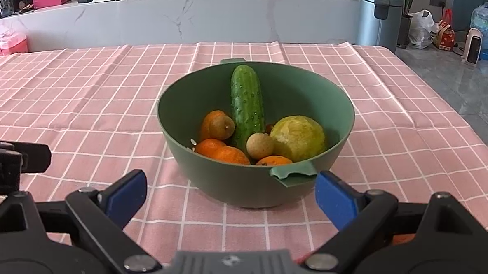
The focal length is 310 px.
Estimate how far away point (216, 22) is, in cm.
178.6
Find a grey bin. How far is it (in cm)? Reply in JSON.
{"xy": [380, 6], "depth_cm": 139.1}
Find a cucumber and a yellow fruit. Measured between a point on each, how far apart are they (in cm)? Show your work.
Cucumber: at (245, 82), depth ~ 34.7 cm
Yellow fruit: at (297, 136), depth ~ 28.6 cm
Offset across the image ~ 7.2 cm
Depth offset = 34.7 - 28.6 = 6.1 cm
Total distance = sqrt(offset across the image**2 + depth offset**2) = sqrt(7.2**2 + 6.1**2) = 9.4 cm
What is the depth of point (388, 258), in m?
0.054
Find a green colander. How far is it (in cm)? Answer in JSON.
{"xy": [290, 89], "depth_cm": 37.3}
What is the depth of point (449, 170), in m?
0.301
